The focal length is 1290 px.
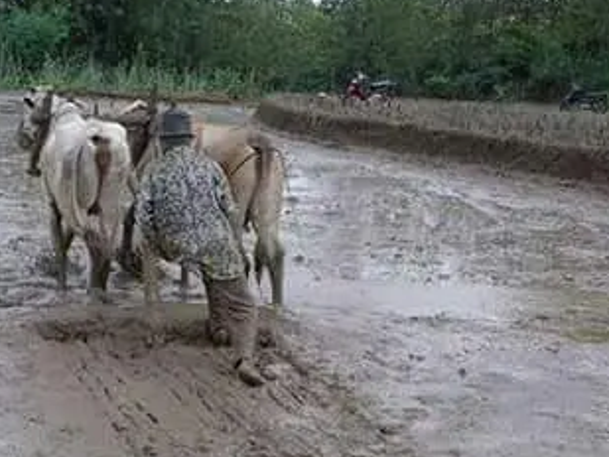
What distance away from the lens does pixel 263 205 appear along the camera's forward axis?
8.29 metres

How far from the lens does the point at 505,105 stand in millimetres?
29141

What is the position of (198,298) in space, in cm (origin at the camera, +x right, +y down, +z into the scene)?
(-72, 48, 877)

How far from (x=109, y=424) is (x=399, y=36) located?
29620mm

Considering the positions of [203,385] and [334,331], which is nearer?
[203,385]

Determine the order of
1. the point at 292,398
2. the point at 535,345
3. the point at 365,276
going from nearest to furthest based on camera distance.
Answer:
the point at 292,398 → the point at 535,345 → the point at 365,276

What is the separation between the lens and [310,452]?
589cm

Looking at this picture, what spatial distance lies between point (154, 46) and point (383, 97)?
1339 centimetres

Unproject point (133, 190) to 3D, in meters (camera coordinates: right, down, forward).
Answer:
(-1.17, -0.26, 8.80)

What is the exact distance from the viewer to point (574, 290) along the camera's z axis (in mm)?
9978

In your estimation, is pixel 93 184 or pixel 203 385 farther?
pixel 93 184

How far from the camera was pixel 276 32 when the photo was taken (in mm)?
40597

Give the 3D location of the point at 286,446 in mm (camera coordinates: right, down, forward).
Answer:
(-82, 1007, 5956)

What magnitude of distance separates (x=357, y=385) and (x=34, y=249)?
4.23 metres

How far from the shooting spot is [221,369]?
707 centimetres

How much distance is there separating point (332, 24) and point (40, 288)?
28.5 meters

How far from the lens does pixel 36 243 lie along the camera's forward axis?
10673 millimetres

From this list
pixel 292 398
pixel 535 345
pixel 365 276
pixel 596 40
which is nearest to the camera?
pixel 292 398

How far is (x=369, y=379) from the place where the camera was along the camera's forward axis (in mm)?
7157

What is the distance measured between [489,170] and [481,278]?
8.27m

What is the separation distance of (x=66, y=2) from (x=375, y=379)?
33737mm

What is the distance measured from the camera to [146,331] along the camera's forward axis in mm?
7576
